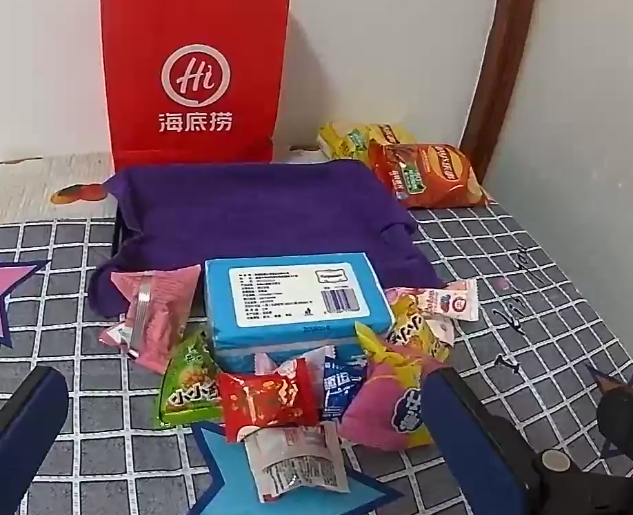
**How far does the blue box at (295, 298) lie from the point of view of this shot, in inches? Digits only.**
14.1

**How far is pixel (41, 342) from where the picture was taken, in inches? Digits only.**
12.7

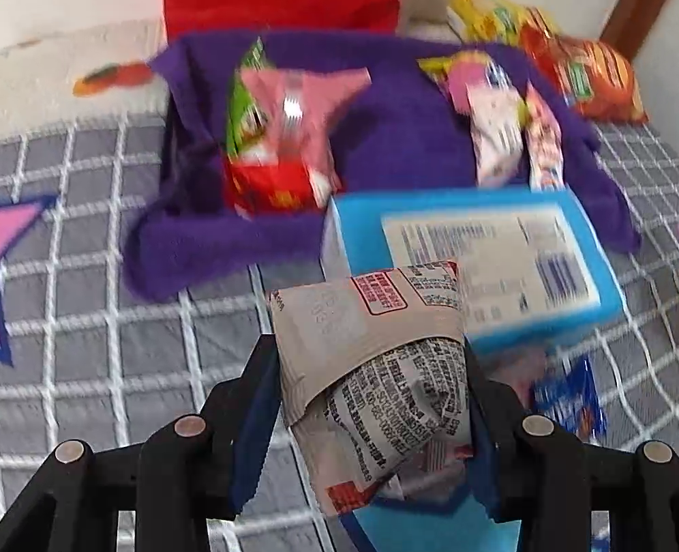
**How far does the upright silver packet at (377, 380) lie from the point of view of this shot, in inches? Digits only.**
3.8

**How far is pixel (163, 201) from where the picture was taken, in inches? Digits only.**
7.8

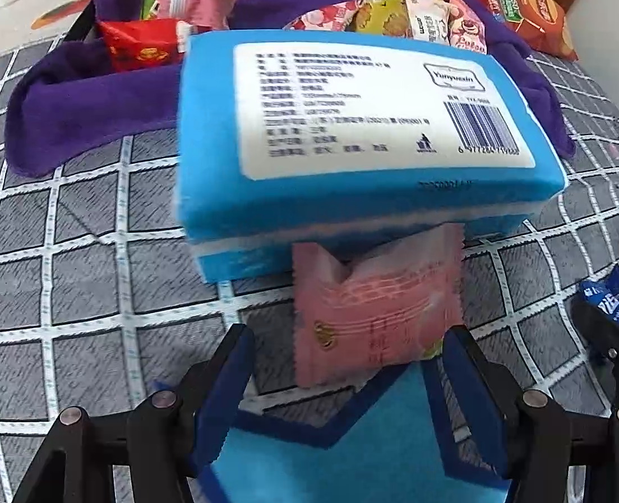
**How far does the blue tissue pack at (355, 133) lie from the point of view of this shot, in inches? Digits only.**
4.0

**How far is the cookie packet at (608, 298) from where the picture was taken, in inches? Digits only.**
5.6

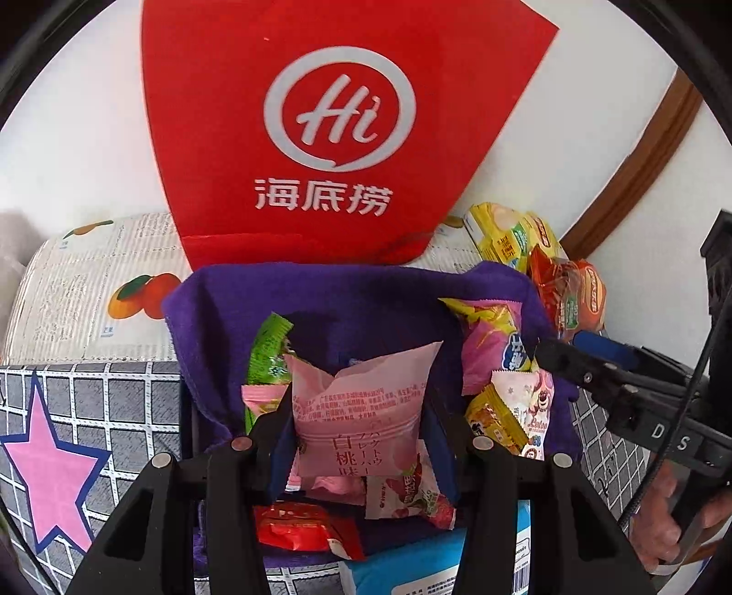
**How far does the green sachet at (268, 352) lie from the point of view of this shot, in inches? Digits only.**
6.0

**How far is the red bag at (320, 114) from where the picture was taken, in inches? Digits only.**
4.8

